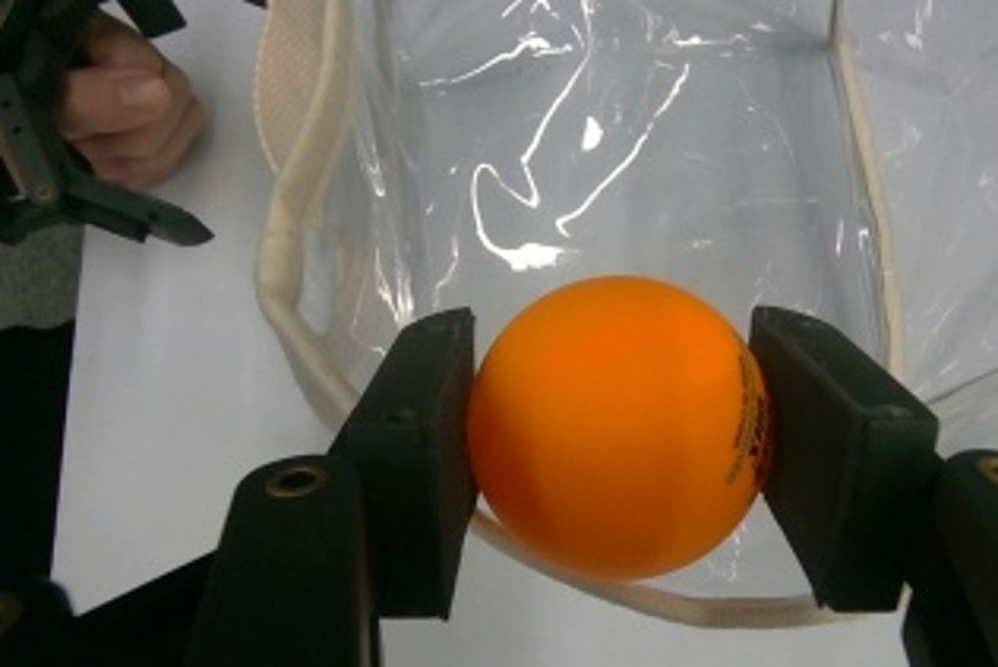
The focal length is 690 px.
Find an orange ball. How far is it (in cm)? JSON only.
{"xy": [617, 406], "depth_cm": 8.8}
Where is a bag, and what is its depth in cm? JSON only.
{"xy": [911, 169], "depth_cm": 33.6}
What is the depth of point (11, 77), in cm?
23.1
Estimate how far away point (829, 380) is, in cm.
8.3
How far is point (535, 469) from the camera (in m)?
0.090
